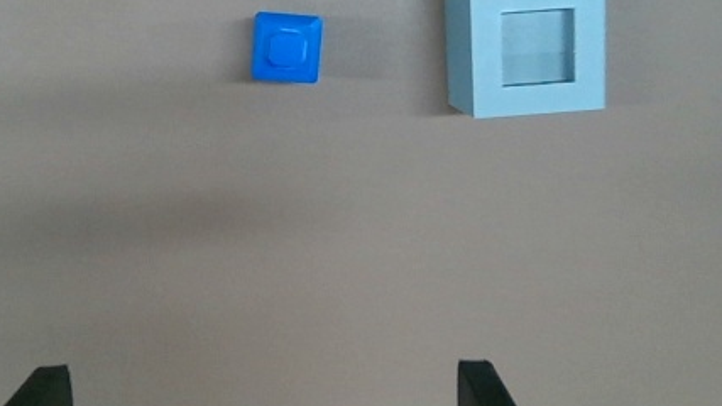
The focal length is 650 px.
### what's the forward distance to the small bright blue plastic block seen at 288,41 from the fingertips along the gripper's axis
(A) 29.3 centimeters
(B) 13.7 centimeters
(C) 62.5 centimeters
(A)

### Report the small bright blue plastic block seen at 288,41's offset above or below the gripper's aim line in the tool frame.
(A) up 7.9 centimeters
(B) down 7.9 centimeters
(A)

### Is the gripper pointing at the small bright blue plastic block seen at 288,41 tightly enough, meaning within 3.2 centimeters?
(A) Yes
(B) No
(B)

